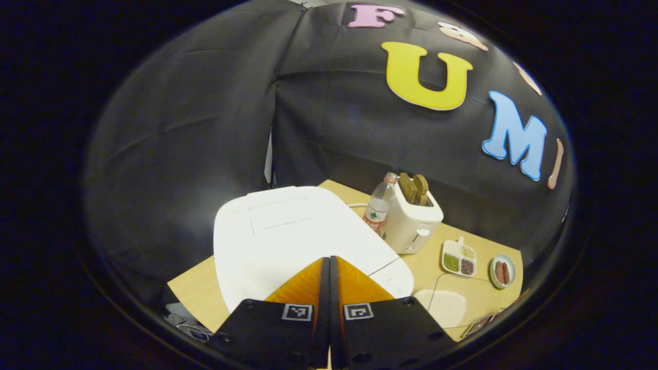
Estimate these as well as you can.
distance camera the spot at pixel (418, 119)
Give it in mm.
486 mm.
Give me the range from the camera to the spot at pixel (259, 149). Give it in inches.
29.0 in.
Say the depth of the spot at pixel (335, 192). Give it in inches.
29.2 in.
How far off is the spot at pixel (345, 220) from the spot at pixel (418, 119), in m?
0.500 m.
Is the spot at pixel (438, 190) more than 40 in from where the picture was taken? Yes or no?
No.
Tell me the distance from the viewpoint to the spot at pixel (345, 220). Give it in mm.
283 mm.
